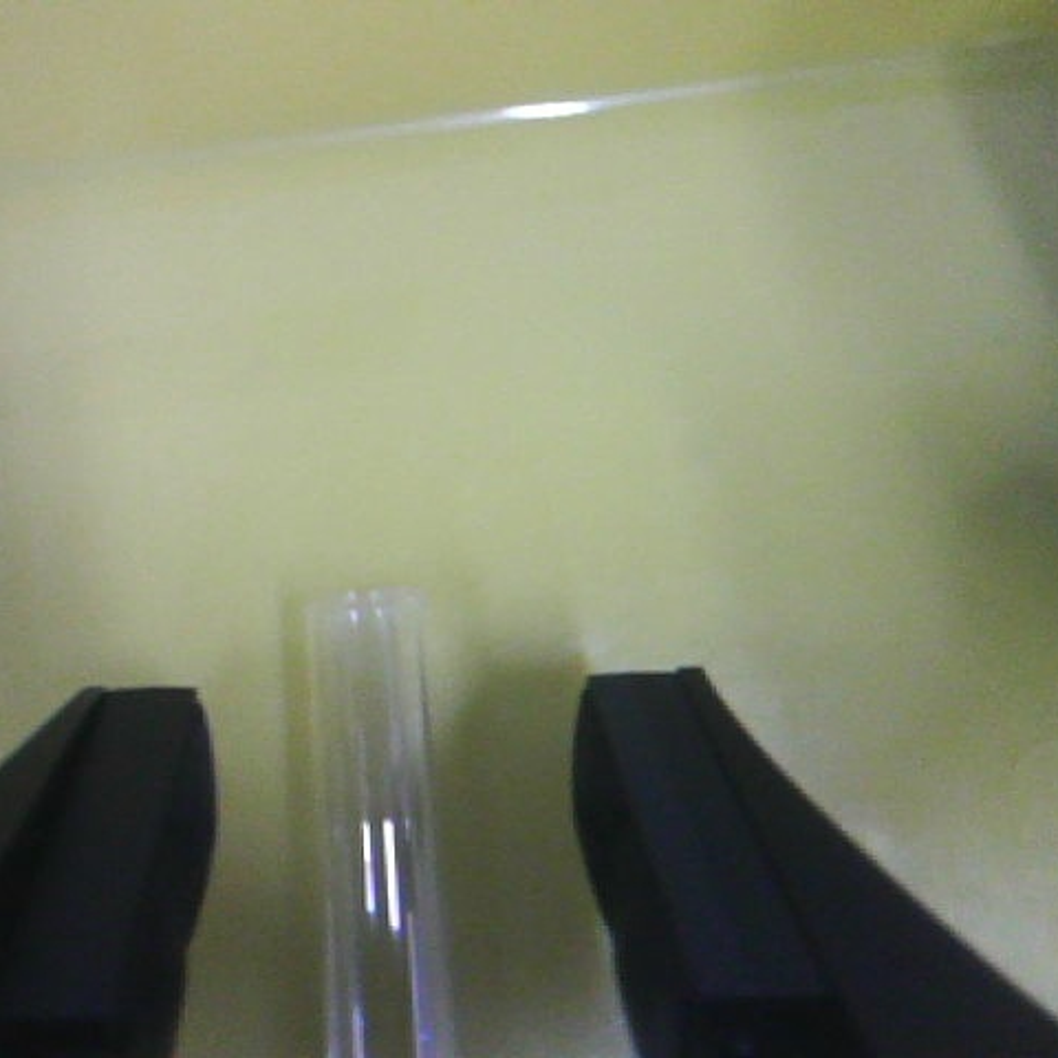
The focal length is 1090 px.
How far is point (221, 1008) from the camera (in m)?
0.13
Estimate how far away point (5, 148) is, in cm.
15.3
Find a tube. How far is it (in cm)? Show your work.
Position in the image: (386, 968)
Opposite edges: (327, 827), (431, 822)
Apparent size = sqrt((431 - 327)^2 + (827 - 822)^2) = 104 px
Actual size: about 1.3 cm
Distance = focal length * actual size / apparent size = 1090 * 1.3 / 104 = 13.6 cm
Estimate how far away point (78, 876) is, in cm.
8.1
